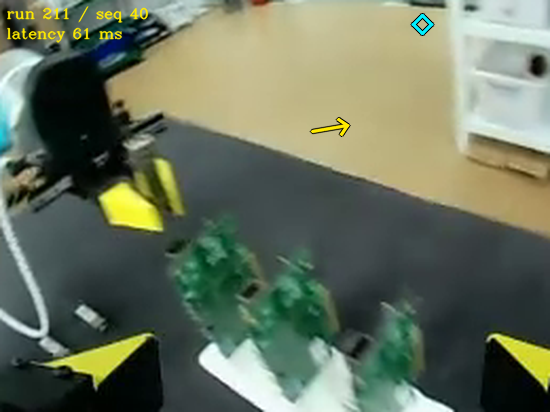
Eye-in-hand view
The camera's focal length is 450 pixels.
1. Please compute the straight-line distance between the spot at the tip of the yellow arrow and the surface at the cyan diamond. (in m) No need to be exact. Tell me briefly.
Around 1.4 meters, point to point.
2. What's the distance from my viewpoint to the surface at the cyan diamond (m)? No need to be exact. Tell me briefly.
It's roughly 2.9 meters from the lens.
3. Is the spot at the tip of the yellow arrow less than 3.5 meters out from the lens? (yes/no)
Yes
